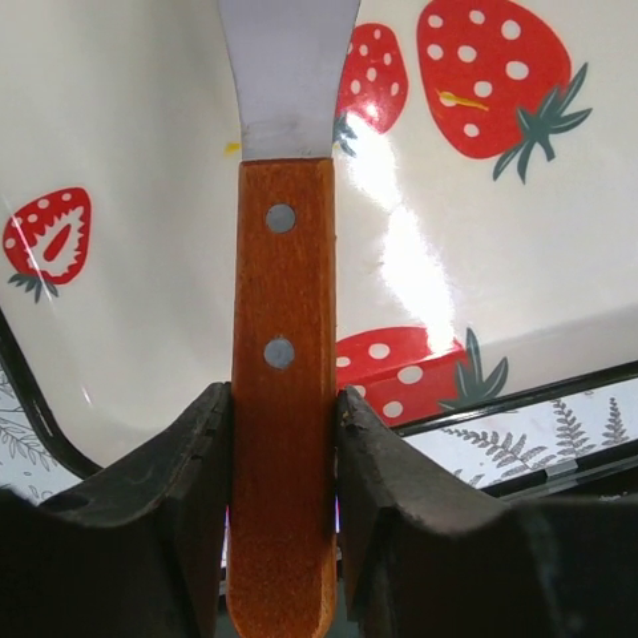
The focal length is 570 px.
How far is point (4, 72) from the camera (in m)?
0.19
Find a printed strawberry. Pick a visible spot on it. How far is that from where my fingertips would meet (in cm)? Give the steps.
Where the fingertips would meet: at (281, 397), depth: about 14.9 cm
Printed strawberry: at (45, 233), depth: about 20.8 cm
Forward = object depth - fingertip depth = 20.8 - 14.9 = 5.9 cm
Right of the fingertips: about -8.7 cm
Down from the fingertips: about -5.2 cm
Distance = sqrt(forward^2 + right^2 + down^2) = sqrt(5.9^2 + (-8.7)^2 + (-5.2)^2) = 11.7 cm
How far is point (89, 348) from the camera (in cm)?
22.3
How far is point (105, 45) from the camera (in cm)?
18.8
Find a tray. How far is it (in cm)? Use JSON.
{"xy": [538, 269], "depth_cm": 20.9}
